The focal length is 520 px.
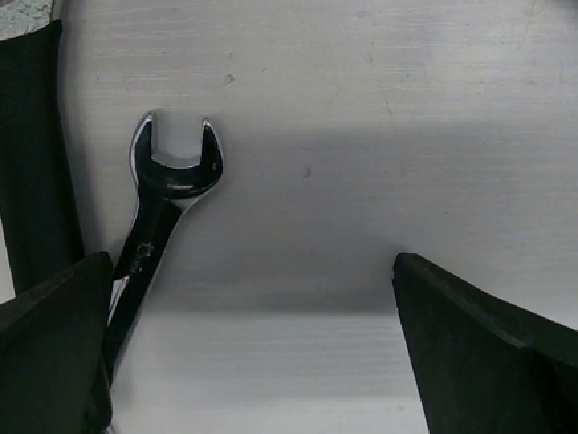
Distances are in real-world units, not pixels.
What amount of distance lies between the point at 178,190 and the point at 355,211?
0.154ft

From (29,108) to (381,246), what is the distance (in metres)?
0.097

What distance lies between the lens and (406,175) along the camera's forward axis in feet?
0.444

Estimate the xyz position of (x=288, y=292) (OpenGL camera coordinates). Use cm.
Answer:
(0.0, -2.2, -15.4)

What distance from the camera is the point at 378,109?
12.7cm

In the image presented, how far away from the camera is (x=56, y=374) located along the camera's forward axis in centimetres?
10.8

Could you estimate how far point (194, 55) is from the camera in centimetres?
12.1

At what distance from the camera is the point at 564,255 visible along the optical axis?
146 millimetres

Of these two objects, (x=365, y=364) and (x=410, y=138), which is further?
(x=365, y=364)

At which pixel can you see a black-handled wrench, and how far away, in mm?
(15, 94), 117 mm

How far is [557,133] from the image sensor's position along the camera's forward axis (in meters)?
0.129

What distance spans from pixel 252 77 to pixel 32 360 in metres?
0.077

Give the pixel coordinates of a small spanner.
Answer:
(163, 201)

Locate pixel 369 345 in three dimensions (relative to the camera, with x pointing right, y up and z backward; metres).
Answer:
(0.024, -0.039, -0.163)

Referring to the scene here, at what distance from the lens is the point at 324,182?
136mm

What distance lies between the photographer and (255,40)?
0.119 metres

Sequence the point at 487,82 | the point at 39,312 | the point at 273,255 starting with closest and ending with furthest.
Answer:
the point at 39,312 → the point at 487,82 → the point at 273,255

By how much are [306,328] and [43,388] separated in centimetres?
7.9

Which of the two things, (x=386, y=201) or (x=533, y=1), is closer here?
(x=533, y=1)
